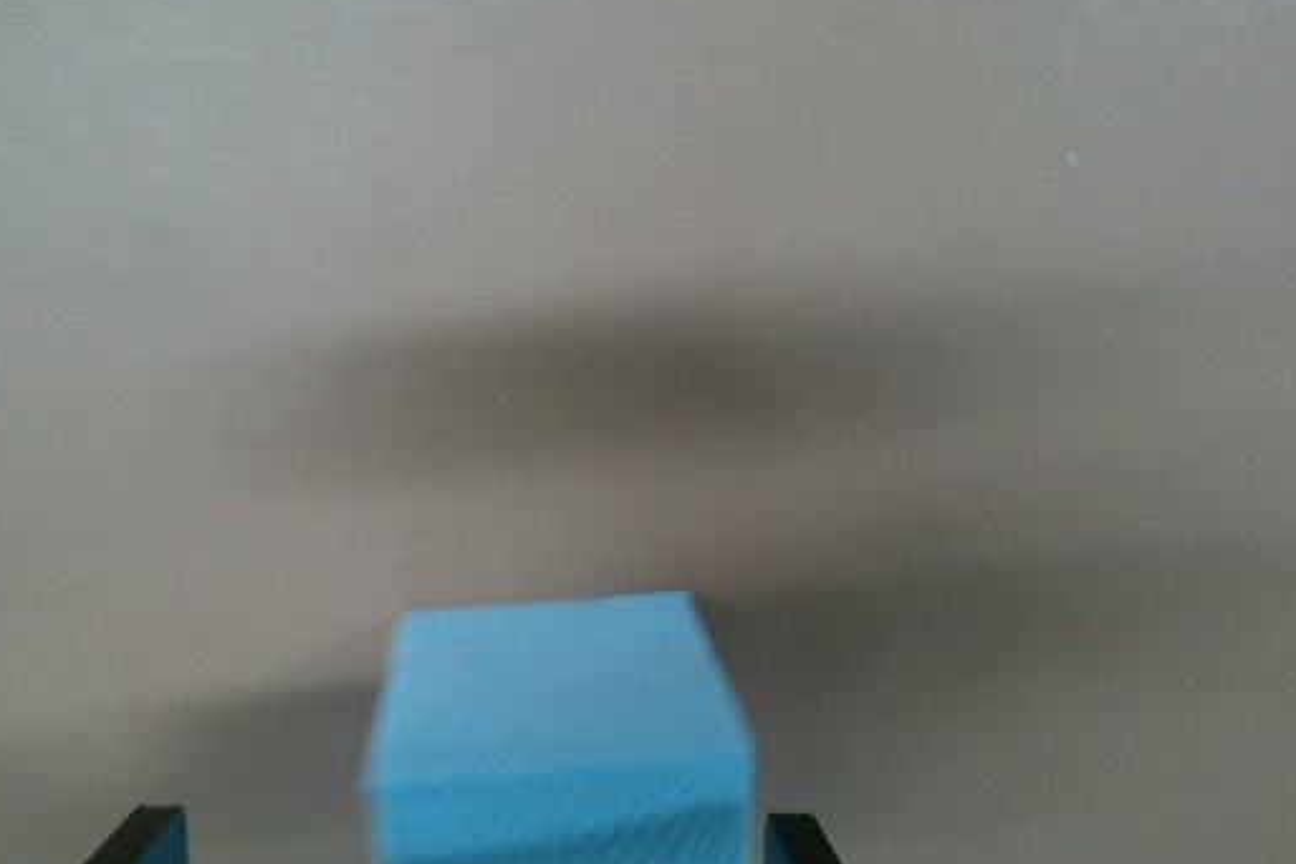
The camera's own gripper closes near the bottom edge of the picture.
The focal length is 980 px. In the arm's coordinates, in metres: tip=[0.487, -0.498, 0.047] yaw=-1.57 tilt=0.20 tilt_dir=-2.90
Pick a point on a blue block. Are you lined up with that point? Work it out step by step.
Blue block: at (559, 832)
Going straight down, the gripper lands at: (479, 830)
Error right in the image: about 0.012 m
Error up in the image: about 0.016 m
Image right, in the arm's axes = (cos(yaw), sin(yaw)) = (cos(-1.57), sin(-1.57)) = (0.001, -1.000)
Image up, in the arm's axes = (-sin(yaw), cos(yaw)) = (1.000, 0.001)
Move = error right * image right + error up * image up = 0.012 * (0.001, -1.000) + 0.016 * (1.000, 0.001) = (0.016, -0.012) m
Goal = tip + move = (0.487, -0.498) + (0.016, -0.012) = (0.503, -0.510) m
Length of the move = sqrt(0.016^2 + (-0.012)^2) = 0.02000 m
Lined up (within 0.02 m)? 0.02000 >= 0.02, so no
